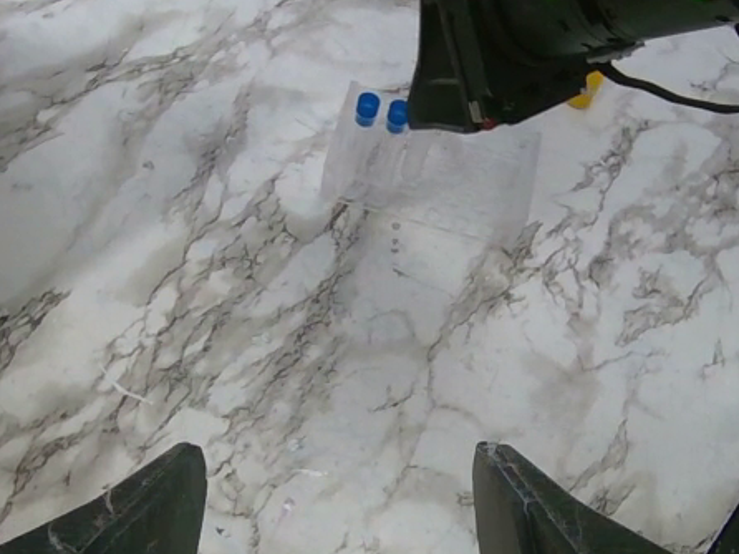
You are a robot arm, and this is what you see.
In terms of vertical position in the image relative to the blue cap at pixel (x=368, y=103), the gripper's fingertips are further down.
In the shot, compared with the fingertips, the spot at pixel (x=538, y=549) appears lower.
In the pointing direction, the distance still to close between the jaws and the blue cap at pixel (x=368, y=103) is 29.1 centimetres.
